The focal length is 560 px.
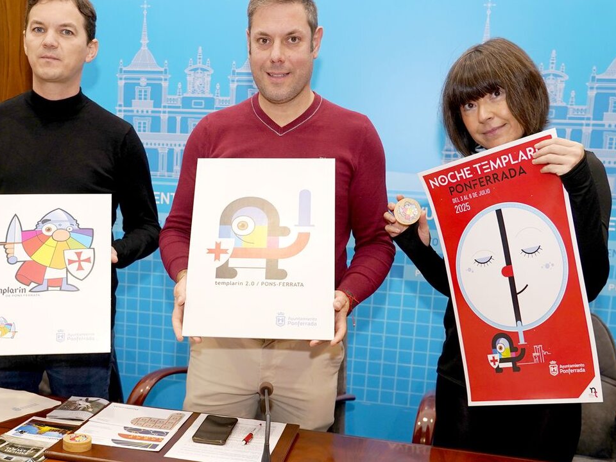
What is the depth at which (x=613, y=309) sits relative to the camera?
2.60 m

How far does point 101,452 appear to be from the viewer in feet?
4.12

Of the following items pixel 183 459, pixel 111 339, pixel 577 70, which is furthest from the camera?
pixel 577 70

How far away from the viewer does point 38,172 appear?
5.88ft

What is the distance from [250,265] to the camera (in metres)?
1.41

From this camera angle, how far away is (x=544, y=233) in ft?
4.67

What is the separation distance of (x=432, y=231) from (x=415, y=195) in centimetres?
19

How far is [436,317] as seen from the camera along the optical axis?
2717 millimetres

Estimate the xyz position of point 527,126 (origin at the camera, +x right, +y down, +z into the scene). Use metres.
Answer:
(0.60, -0.29, 1.58)

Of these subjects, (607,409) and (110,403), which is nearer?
(110,403)

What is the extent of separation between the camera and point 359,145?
1.73 metres

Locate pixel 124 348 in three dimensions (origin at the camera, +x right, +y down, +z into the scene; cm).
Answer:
(-98, 62, 295)

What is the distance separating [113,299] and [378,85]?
5.17 ft

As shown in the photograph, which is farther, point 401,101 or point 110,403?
point 401,101

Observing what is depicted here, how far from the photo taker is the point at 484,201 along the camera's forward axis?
4.80ft

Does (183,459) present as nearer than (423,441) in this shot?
Yes

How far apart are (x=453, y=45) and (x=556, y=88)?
493 mm

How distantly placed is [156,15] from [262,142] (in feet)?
4.78

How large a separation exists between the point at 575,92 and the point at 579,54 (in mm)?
161

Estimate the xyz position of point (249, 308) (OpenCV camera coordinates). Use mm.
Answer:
(-144, 193, 1388)

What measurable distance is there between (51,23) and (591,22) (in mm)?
2178

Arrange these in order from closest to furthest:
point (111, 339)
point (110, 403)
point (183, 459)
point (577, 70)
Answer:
point (183, 459) → point (110, 403) → point (111, 339) → point (577, 70)

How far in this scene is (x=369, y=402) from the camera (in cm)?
282
